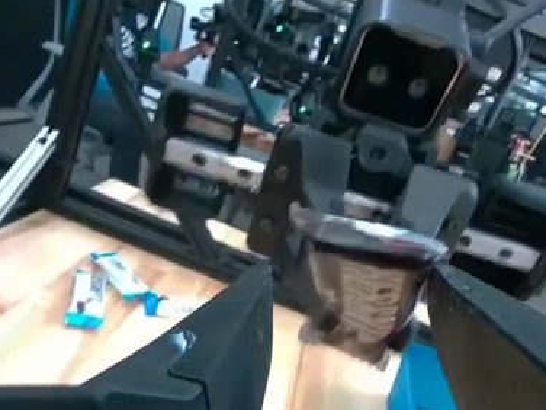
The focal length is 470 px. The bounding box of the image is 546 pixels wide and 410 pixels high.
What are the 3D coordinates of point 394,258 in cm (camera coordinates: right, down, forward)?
(2.5, 1.1, 9.4)

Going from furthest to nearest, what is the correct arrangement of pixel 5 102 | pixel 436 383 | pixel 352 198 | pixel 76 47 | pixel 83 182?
pixel 5 102 > pixel 83 182 > pixel 76 47 > pixel 436 383 > pixel 352 198

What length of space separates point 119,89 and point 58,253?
8.14 inches

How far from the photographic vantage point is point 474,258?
0.208 metres

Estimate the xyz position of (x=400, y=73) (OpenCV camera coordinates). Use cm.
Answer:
(5.3, -5.5, 19.2)

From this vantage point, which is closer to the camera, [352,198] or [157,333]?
[352,198]

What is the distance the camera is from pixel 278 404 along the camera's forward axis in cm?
45.1

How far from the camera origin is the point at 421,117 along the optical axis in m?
0.203

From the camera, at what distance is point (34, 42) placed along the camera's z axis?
3.169 meters

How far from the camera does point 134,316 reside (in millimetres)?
501

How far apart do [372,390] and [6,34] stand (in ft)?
10.934

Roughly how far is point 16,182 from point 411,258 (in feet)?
1.923

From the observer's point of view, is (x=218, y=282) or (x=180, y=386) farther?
(x=218, y=282)

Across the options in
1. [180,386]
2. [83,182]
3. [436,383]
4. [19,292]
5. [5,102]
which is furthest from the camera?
[5,102]

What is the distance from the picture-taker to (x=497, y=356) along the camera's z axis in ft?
0.244

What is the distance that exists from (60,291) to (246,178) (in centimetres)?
37.5

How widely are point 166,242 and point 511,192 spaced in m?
0.517

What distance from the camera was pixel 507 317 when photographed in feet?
0.248

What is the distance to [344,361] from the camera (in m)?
0.556

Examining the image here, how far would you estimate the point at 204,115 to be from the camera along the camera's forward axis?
0.202 metres

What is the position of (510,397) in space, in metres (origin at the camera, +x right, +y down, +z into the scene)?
(0.037, 0.030, 0.071)

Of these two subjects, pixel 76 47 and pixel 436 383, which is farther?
pixel 76 47

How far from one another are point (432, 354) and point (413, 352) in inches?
0.83
